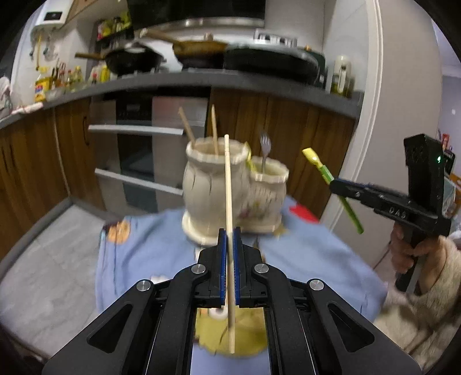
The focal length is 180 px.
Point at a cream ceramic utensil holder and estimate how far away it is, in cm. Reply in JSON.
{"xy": [260, 215], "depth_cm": 28.4}
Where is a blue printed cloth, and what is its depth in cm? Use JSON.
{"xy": [157, 249], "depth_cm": 25.0}
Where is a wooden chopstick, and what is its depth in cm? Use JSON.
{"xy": [229, 216], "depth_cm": 13.7}
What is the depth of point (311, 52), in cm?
57.3
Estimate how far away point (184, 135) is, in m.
0.501
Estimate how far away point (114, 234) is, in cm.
25.1
